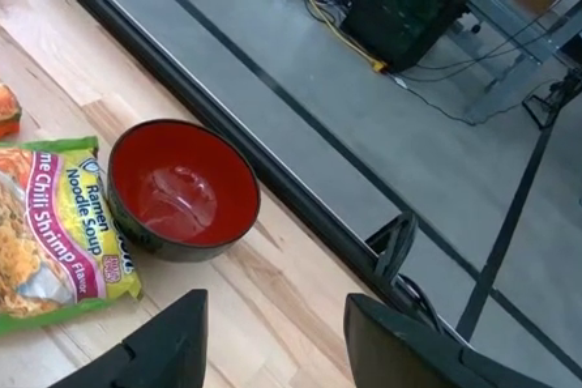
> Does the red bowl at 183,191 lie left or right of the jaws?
In this image, the red bowl at 183,191 sits on the gripper's left.
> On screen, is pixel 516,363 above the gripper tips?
No.
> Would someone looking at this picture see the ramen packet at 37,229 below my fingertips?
No.
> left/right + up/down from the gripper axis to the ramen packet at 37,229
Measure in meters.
Aligning the claw with the ramen packet at 37,229 in the tool frame takes 0.143 m left and 0.037 m down.
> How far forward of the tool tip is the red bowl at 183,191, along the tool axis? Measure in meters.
The red bowl at 183,191 lies ahead of the gripper tips, along the gripper axis, by 0.235 m.
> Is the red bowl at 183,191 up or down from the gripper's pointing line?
In the gripper's frame, the vertical direction toward the red bowl at 183,191 is down.
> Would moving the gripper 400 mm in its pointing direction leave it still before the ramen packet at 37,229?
no
